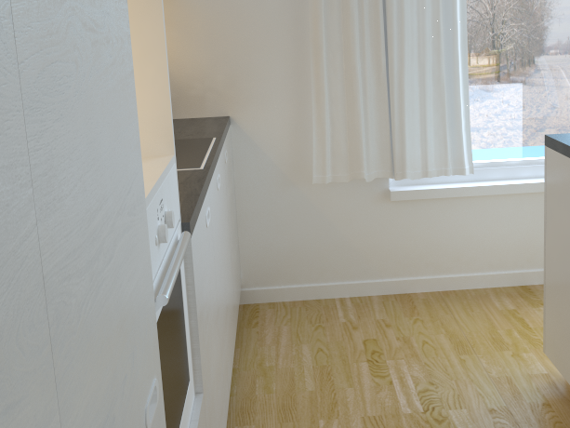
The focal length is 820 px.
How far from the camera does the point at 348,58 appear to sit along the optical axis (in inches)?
150

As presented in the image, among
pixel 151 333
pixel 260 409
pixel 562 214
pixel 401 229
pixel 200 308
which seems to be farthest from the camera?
pixel 401 229

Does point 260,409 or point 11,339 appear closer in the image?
point 11,339

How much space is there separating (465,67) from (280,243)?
125 centimetres

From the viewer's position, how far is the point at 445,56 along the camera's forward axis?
12.6ft

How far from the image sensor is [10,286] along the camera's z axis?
2.26 ft

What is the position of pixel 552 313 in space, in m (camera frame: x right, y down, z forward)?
(0.99, 0.37, 3.01)

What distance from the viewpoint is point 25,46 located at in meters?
0.76

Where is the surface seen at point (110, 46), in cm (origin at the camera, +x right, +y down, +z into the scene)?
(-24, -23, 115)

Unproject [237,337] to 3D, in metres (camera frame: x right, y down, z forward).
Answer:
(-0.21, 0.55, 3.77)

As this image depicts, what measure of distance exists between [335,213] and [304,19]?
0.96 m

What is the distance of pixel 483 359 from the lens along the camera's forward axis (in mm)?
3368

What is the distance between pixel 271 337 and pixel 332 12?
1.51m

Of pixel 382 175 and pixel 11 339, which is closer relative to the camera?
pixel 11 339

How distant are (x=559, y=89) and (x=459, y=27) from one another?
65 centimetres

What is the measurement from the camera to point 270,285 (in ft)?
13.6

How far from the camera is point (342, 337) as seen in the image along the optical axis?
3687 mm

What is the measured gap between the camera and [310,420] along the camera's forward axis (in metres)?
2.98

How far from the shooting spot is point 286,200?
4.06 m

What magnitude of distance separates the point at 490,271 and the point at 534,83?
3.20ft

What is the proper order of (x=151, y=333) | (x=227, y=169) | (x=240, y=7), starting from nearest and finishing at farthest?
(x=151, y=333)
(x=227, y=169)
(x=240, y=7)

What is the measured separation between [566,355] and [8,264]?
2567 millimetres

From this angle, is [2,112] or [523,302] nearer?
[2,112]
